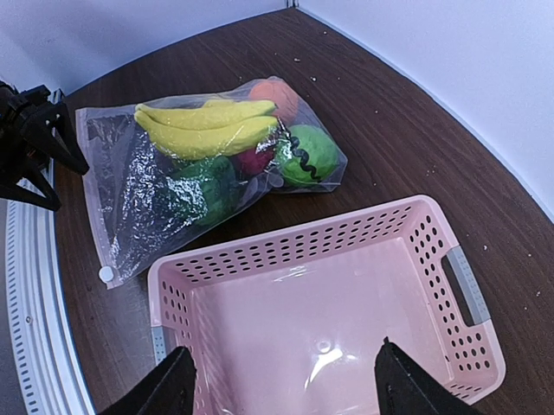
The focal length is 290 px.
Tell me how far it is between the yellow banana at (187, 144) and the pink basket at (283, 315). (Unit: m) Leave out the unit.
0.216
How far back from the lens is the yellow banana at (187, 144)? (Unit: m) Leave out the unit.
0.313
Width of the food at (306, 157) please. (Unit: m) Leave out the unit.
0.071
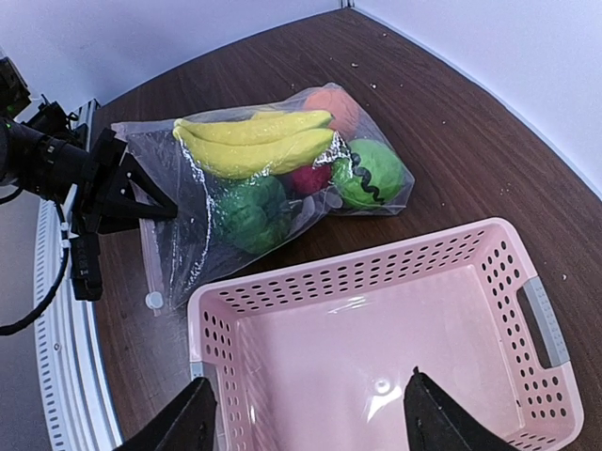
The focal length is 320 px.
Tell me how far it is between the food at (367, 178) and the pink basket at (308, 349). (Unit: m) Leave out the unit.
0.181
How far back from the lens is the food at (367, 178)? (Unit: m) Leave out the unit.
0.317
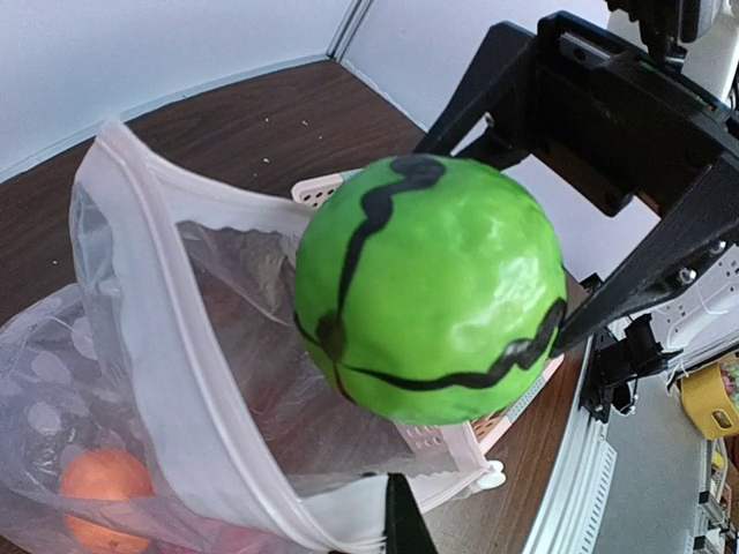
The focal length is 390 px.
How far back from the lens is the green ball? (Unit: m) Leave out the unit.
0.081
